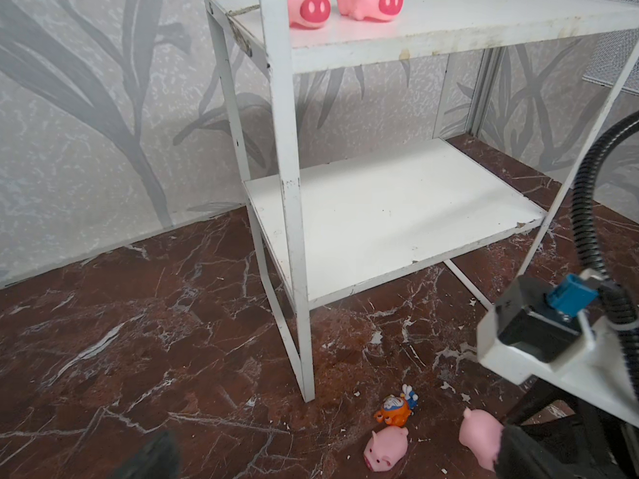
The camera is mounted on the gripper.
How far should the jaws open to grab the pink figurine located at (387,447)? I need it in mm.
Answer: 42
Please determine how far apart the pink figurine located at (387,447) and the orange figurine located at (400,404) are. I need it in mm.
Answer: 43
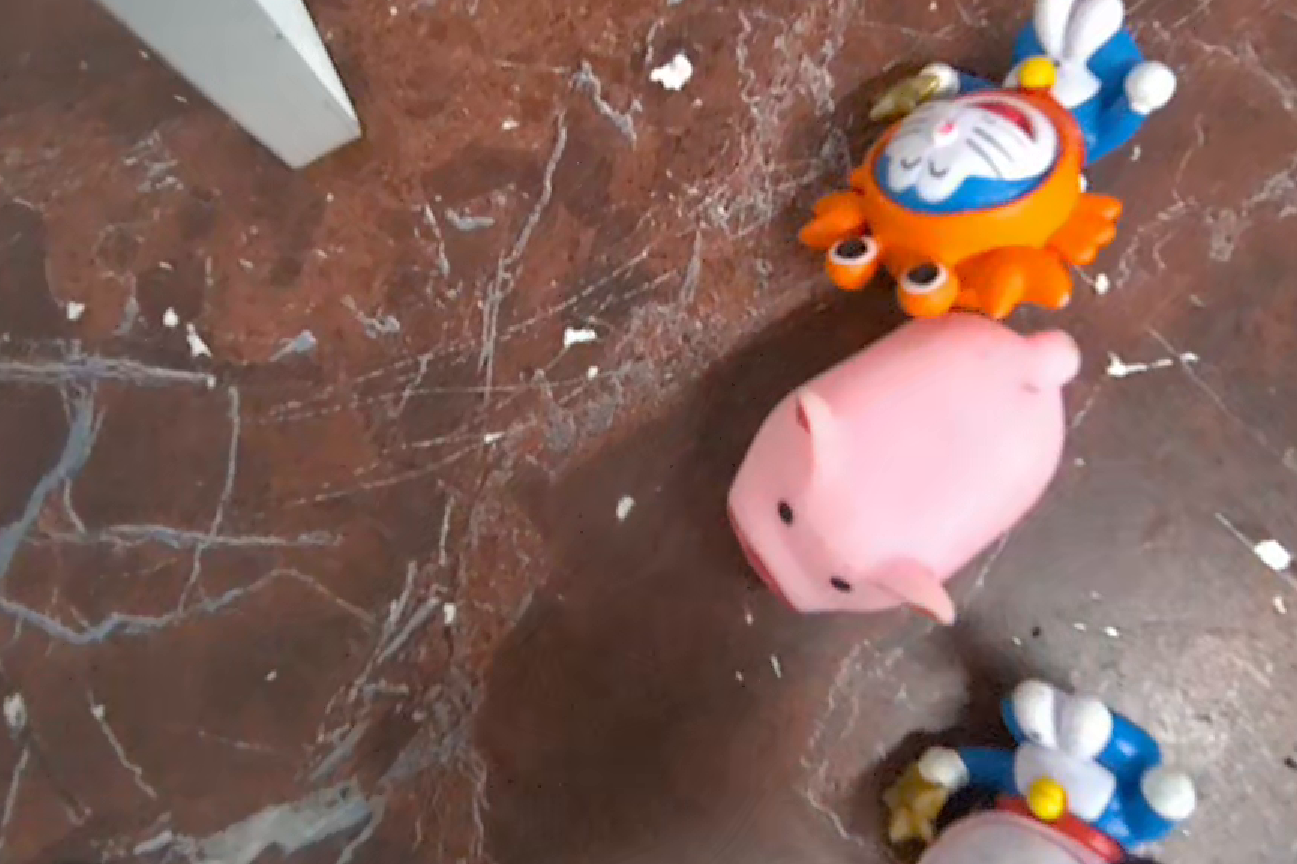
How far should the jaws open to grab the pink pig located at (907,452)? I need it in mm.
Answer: 32
